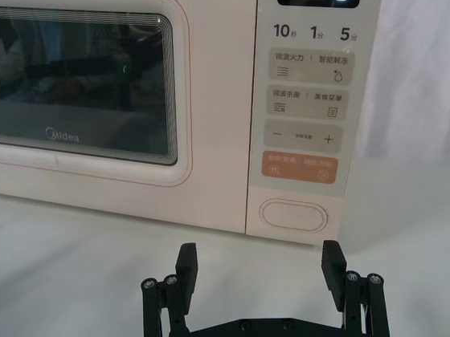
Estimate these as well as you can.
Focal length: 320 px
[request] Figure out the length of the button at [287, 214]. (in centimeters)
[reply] 5.7
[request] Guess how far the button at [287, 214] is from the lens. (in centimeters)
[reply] 26.8
